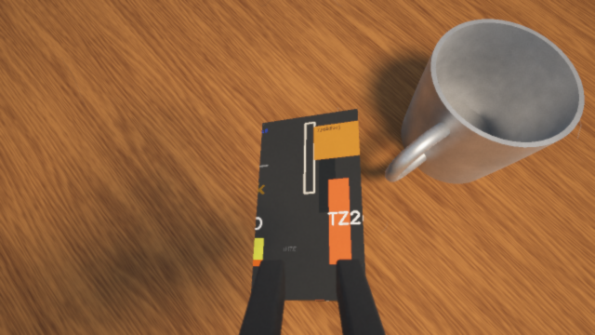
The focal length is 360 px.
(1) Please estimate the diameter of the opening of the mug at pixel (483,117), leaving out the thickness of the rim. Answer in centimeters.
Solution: 9.2 centimeters.
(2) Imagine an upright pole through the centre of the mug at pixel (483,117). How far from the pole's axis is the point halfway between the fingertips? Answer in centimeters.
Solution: 18.4 centimeters.
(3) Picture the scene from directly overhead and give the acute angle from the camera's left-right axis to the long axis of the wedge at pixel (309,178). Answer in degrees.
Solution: 89°.
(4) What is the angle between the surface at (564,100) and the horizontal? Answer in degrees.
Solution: 86°.
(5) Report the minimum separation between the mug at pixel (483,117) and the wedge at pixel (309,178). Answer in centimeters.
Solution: 1.7 centimeters.
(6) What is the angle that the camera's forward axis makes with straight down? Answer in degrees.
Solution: 23°.
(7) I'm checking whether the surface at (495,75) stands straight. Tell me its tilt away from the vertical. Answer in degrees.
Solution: 6°.
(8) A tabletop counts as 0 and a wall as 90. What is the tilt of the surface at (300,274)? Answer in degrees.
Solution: 21°.
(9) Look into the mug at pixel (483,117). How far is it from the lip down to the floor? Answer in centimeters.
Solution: 8.3 centimeters.
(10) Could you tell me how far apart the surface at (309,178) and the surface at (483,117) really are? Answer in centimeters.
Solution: 16.8 centimeters.
